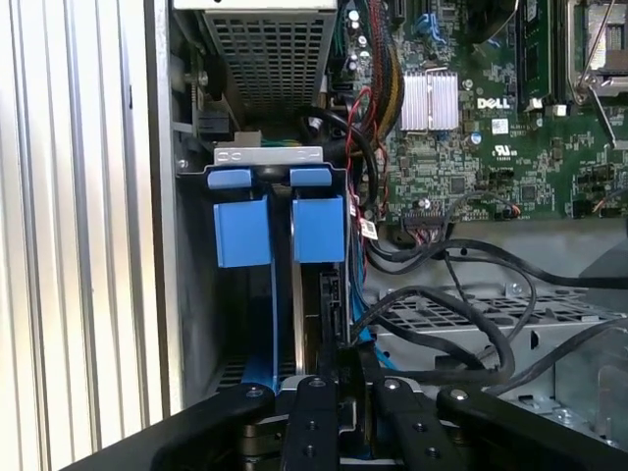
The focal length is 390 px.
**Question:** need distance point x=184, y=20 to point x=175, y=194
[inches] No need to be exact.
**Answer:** Straight-line distance, point x=184, y=20 to point x=175, y=194: 3 inches.

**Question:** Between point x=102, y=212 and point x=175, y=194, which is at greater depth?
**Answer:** Of the pair point x=102, y=212 and point x=175, y=194, the one farther out is point x=102, y=212.

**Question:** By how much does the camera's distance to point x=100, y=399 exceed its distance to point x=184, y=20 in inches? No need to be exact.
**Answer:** The depth offset of point x=100, y=399 relative to point x=184, y=20 is 6 inches.

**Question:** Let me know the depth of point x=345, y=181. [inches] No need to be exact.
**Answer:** The picture puts point x=345, y=181 at a depth of 6 inches.

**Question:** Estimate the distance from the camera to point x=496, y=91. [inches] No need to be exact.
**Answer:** Seen from the camera, point x=496, y=91 lies at a depth of 12 inches.

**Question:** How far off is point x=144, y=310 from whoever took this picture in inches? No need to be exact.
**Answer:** From where the picture was taken, point x=144, y=310 is about 12 inches away.

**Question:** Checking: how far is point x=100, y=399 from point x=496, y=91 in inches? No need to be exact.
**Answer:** The vector from point x=100, y=399 to point x=496, y=91 has a length of 16 inches.

